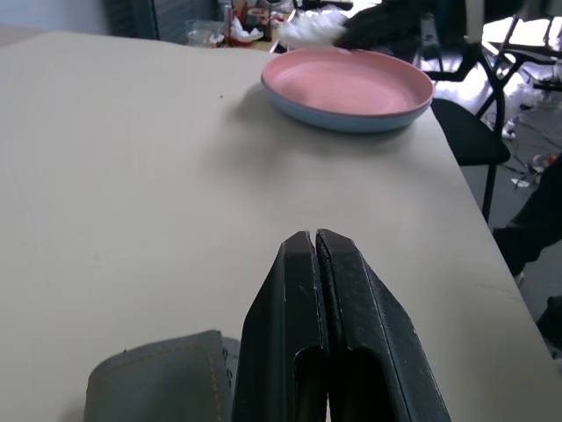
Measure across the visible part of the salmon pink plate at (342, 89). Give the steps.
Actual size ≈ 17.7 cm
Edges: (264, 83), (432, 98)
Size in the image = sqrt((432 - 264)^2 + (98 - 83)^2) = 169 px
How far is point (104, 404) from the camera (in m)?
0.120
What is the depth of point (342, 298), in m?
0.066
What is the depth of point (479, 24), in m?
0.244
